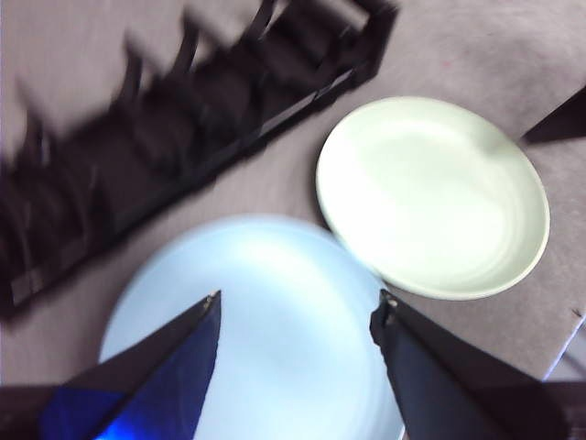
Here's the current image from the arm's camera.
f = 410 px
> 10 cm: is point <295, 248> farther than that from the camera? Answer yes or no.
Yes.
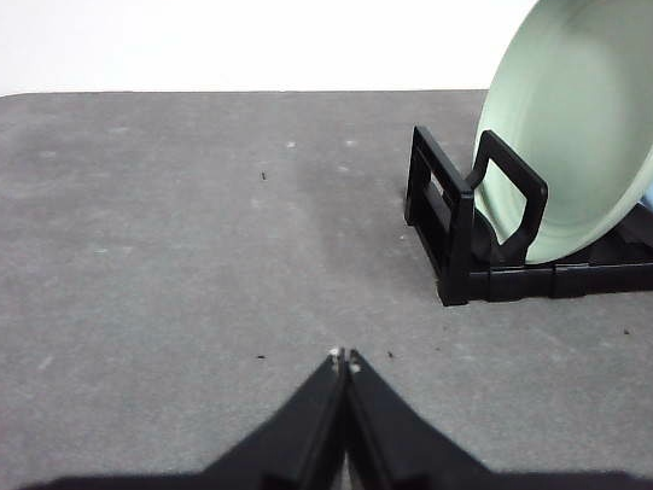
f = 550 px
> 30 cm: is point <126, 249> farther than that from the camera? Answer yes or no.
Yes.
